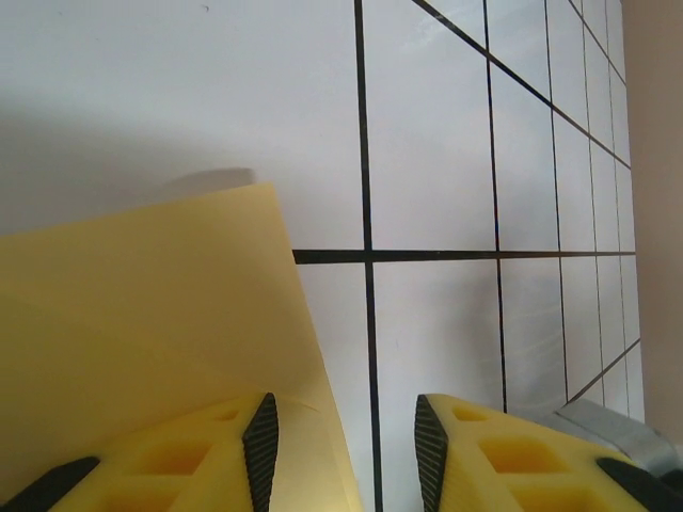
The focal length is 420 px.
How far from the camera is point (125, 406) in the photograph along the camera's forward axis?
0.256 ft

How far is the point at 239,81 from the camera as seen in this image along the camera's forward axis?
0.10 m

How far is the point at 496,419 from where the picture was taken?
76 mm

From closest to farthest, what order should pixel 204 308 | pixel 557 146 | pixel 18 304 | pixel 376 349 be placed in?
pixel 18 304 < pixel 204 308 < pixel 376 349 < pixel 557 146

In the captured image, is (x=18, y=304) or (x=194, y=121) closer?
(x=18, y=304)

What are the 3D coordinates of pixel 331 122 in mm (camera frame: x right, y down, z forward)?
(-2, -41, 125)

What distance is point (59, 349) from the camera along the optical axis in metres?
0.07

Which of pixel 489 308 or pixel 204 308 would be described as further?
pixel 489 308

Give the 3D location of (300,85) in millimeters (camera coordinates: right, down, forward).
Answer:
(-11, -48, 117)

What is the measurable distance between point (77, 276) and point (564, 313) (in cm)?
28.7

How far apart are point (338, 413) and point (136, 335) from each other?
6.4 cm

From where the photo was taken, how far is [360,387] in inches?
5.08

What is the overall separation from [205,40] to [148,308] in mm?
62

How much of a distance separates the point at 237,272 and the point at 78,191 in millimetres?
35

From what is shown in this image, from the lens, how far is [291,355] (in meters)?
0.11

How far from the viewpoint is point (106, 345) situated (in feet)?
0.25

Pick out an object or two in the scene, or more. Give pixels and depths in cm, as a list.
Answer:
- paper (149,320): 8.2 cm

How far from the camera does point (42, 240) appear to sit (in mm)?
71
